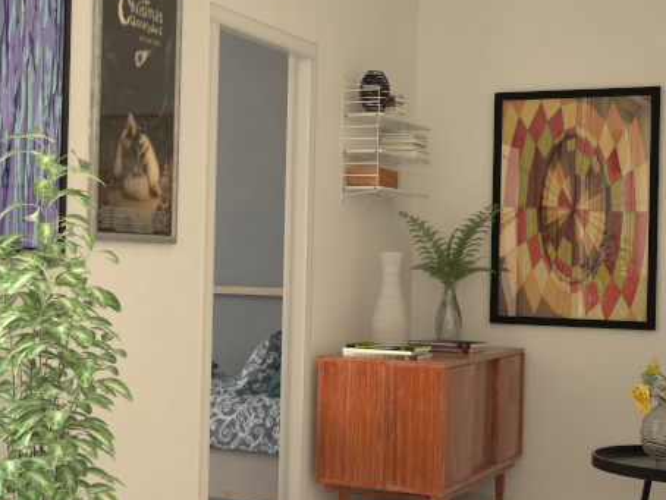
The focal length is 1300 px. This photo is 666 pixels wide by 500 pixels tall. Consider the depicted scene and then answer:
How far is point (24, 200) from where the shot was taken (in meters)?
3.57

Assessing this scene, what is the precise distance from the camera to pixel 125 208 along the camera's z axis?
407 cm

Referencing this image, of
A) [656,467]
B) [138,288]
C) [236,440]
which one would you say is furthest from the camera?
[236,440]

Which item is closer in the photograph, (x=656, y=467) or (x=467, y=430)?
(x=656, y=467)

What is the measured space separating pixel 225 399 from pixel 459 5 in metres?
2.29

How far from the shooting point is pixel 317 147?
5.52 meters

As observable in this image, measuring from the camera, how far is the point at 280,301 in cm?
695

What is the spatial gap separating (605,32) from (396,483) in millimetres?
2444

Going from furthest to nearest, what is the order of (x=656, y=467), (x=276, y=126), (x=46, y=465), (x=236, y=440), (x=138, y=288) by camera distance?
(x=276, y=126) > (x=236, y=440) > (x=656, y=467) > (x=138, y=288) > (x=46, y=465)

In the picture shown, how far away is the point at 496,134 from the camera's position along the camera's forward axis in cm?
650

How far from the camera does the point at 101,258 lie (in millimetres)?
3975

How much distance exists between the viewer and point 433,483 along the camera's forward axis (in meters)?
5.26

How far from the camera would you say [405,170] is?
6.55m

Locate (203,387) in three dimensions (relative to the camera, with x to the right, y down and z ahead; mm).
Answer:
(-460, 489, 4588)

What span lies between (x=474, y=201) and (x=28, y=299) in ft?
12.4

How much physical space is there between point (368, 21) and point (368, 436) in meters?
1.94

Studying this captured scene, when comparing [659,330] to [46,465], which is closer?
[46,465]

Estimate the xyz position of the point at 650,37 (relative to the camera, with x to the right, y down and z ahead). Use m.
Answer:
(1.47, -0.99, 6.25)

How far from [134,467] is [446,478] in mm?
1598

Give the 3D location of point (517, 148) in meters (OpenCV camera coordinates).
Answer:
(0.89, -0.49, 6.46)

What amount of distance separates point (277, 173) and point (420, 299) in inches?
40.7

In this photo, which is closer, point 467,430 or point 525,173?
point 467,430

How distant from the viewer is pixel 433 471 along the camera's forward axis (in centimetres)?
526
